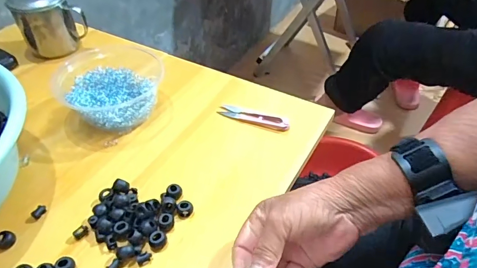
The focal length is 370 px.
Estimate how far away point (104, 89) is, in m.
0.491
